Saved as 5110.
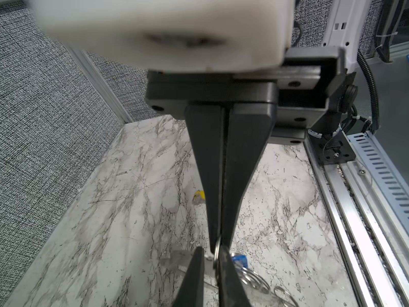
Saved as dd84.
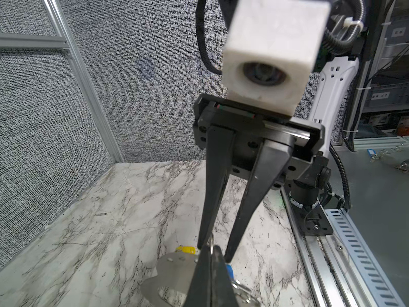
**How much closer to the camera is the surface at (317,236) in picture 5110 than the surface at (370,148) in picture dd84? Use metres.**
0.332 m

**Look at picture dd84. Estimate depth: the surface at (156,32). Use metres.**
0.612 m

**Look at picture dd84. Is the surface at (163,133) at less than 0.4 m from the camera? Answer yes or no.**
no

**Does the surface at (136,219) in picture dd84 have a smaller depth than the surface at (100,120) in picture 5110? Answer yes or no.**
yes

